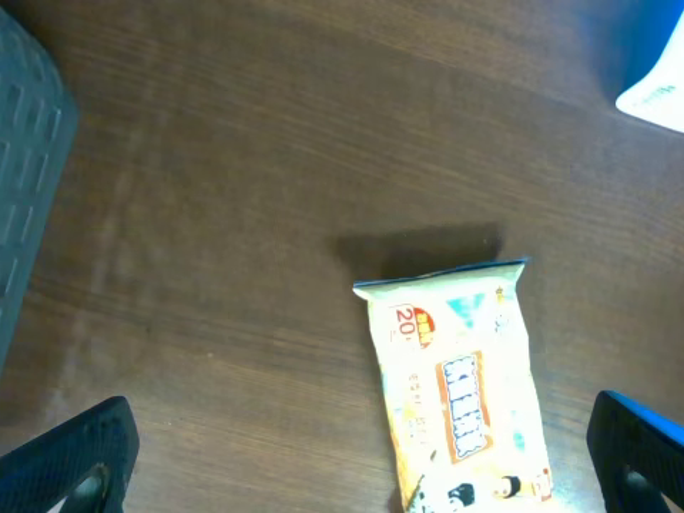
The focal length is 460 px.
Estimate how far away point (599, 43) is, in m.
0.392
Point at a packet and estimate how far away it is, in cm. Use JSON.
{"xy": [445, 319], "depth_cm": 34.7}
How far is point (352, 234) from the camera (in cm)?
37.8
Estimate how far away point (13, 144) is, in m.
0.268
